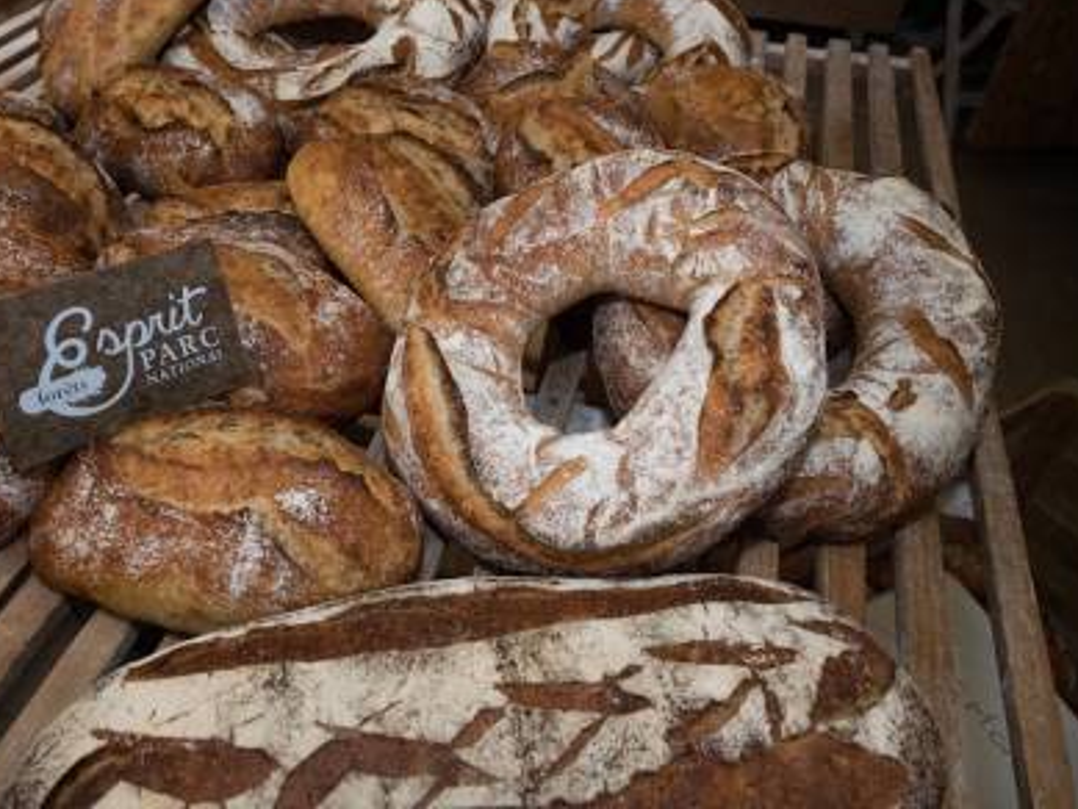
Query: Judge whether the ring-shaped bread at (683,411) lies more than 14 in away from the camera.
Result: yes
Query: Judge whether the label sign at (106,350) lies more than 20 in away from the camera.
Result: yes
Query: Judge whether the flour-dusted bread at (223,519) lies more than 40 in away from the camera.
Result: no
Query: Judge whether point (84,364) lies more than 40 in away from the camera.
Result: no
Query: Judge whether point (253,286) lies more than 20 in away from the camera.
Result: yes
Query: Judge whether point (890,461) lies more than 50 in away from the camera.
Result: no
